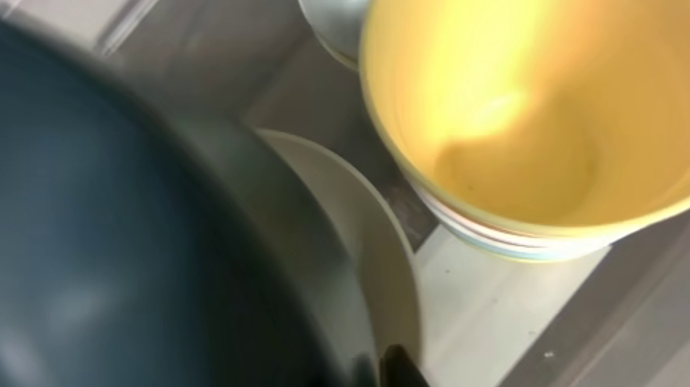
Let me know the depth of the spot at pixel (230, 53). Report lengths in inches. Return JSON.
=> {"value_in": 12.4}
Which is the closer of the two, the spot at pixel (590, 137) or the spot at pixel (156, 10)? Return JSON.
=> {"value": "spot at pixel (590, 137)"}
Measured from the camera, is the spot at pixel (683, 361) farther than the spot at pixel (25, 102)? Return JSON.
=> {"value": true}
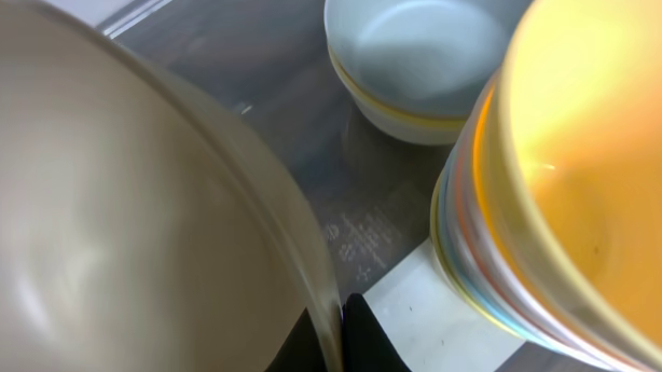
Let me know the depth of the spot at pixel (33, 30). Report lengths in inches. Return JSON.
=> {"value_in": 4.1}
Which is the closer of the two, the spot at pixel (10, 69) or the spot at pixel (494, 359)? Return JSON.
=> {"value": "spot at pixel (10, 69)"}
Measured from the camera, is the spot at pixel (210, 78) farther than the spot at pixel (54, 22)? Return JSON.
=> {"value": true}
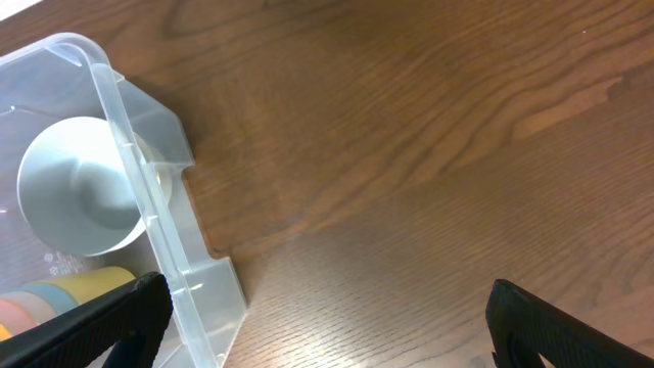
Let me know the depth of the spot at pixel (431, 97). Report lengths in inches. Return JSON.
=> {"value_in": 13.1}
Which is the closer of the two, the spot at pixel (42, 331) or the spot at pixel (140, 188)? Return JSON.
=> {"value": "spot at pixel (42, 331)"}
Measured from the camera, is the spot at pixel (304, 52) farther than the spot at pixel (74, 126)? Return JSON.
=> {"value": true}
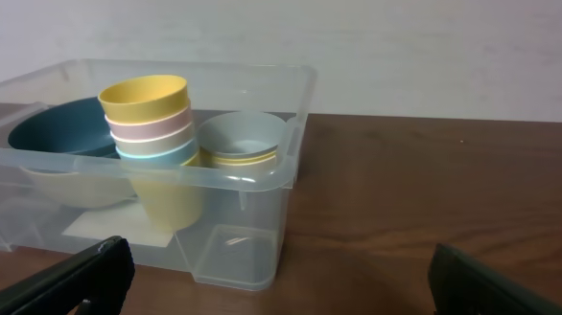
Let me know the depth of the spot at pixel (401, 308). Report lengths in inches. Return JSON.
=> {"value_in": 10.4}
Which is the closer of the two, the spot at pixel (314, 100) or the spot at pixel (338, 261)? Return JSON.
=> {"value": "spot at pixel (338, 261)"}
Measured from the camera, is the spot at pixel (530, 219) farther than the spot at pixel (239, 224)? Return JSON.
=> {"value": true}
